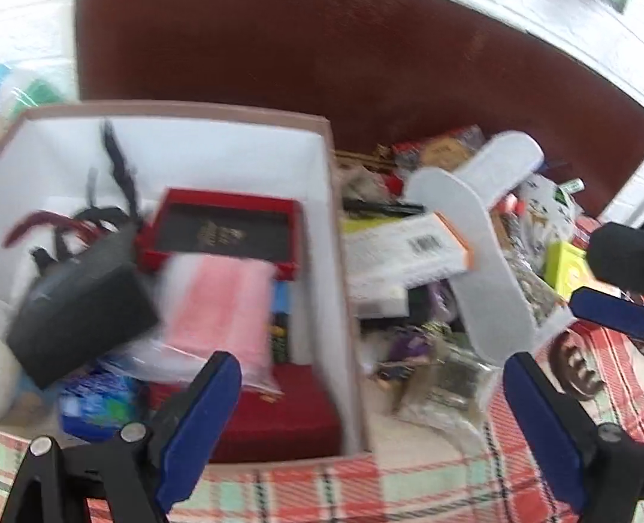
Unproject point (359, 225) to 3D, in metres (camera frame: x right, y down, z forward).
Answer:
(0.036, -0.034, 0.351)

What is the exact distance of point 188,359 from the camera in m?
0.19

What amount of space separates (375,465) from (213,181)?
0.938 ft

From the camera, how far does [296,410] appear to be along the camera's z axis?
0.620 feet

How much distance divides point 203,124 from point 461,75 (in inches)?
10.92

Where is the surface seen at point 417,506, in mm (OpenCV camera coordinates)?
(66, 188, 228)

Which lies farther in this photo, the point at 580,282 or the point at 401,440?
the point at 580,282

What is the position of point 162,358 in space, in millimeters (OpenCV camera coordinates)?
(-92, 54, 189)

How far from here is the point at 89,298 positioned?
171 mm

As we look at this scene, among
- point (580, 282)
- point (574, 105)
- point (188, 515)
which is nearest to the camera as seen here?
point (188, 515)

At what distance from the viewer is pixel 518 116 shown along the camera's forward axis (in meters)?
0.39

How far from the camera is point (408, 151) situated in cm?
40.2

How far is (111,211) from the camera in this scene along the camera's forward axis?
320 mm

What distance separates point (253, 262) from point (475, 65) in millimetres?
315

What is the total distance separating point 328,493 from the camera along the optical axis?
0.744 ft

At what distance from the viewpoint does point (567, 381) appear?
0.32 metres

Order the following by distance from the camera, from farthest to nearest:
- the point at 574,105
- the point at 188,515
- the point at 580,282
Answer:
the point at 574,105
the point at 580,282
the point at 188,515

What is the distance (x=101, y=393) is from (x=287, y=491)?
141mm

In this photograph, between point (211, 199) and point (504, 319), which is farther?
point (211, 199)

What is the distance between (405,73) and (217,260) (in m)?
0.28

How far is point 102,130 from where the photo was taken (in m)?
0.28

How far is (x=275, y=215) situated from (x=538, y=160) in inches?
11.18

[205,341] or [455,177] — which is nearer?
[205,341]
